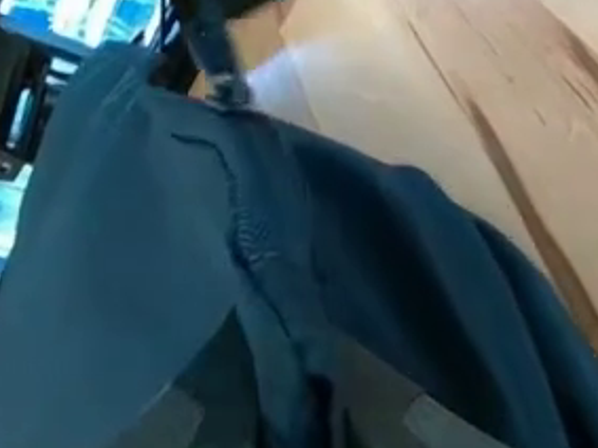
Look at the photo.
**Tell me how far into the scene pixel [537, 425] sits, measured from the camera. No need to be exact.**
14 cm

**How far is pixel [550, 3] from me, looking through this camera? No need to be exact.**
21 cm

**Is it the case that pixel [584, 91] lies farther from the camera than pixel [41, 132]?**
nope

**Which is farther away in this picture, pixel [248, 398] or pixel [364, 121]?**
pixel [364, 121]

**Not the pixel distance, the real one: how far is pixel [364, 121] from pixel [41, 132]? No need to be exact.**
26 cm

**Estimate the real-world distance between pixel [550, 3] and pixel [537, 425]. No need to be exact.**
13 cm

